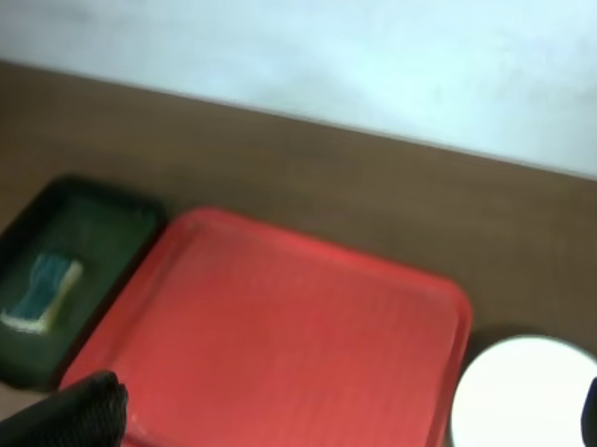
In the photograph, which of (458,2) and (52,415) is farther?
(458,2)

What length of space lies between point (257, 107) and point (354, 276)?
1.197 feet

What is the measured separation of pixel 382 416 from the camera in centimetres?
50.7

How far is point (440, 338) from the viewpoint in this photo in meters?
0.550

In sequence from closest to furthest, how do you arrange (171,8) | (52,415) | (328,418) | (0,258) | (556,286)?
(52,415), (328,418), (556,286), (0,258), (171,8)

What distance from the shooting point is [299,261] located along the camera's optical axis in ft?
2.082

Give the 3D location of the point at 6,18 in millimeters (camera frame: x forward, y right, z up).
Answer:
(885, -502, 356)

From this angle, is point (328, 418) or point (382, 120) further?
point (382, 120)

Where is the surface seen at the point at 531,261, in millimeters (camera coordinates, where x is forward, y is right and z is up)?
(596, 303, -49)

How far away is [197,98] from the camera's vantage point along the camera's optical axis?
854 millimetres

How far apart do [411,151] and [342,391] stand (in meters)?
0.380

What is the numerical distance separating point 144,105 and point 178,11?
193mm

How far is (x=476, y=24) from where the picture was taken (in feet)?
1.829

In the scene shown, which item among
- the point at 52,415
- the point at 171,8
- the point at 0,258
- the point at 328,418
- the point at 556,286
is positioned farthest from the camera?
the point at 171,8

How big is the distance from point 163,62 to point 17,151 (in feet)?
0.896

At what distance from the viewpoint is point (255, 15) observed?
0.675 meters

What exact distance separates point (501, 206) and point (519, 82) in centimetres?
17.0

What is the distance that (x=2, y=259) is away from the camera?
2.193 ft

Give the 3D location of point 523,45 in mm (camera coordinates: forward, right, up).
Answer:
(553, 272, 217)

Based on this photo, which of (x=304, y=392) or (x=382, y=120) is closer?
(x=304, y=392)

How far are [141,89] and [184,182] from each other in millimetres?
253

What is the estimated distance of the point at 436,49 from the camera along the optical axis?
1.985 feet

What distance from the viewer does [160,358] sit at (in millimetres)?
577
